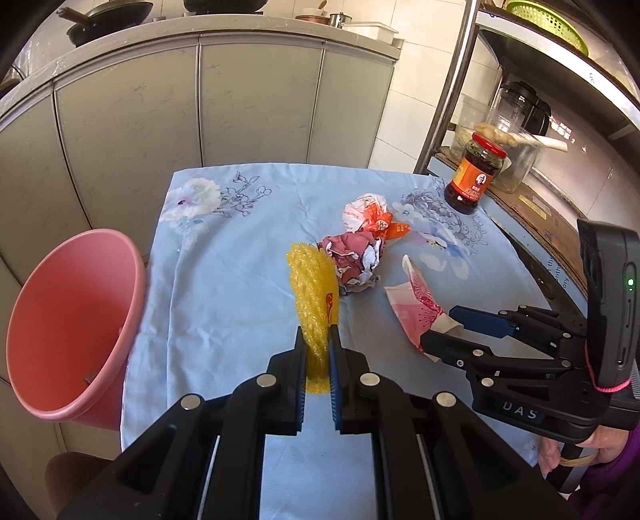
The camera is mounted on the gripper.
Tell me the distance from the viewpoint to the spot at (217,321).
182 mm
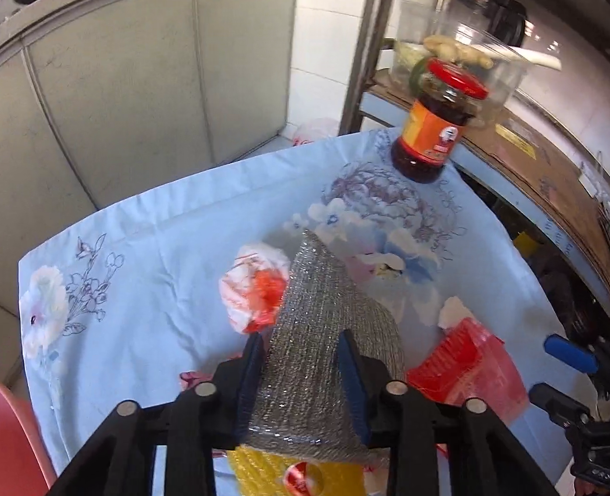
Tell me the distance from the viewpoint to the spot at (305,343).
120 mm
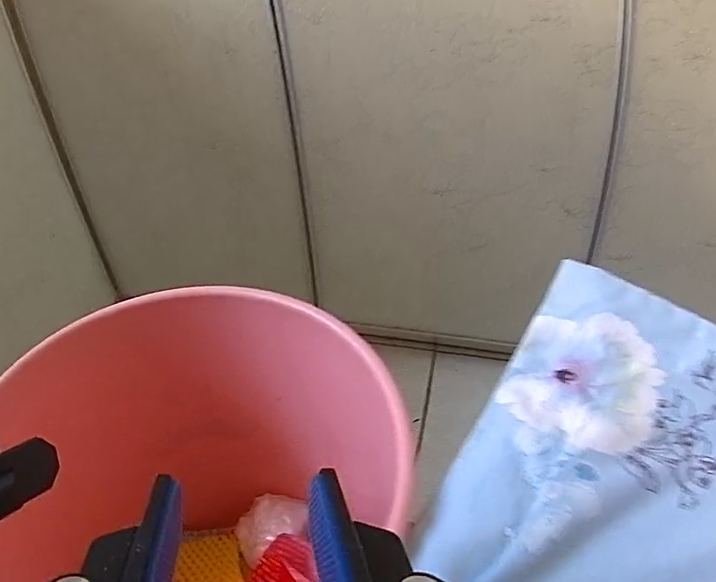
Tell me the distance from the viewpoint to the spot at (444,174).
671 mm
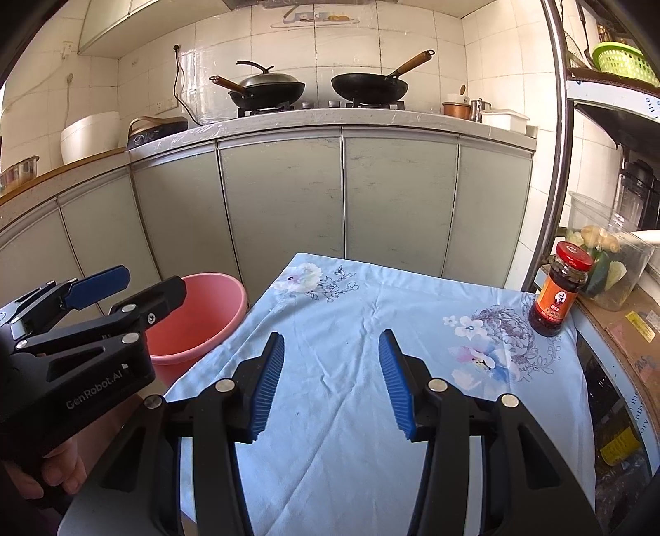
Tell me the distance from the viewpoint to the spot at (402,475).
168 mm
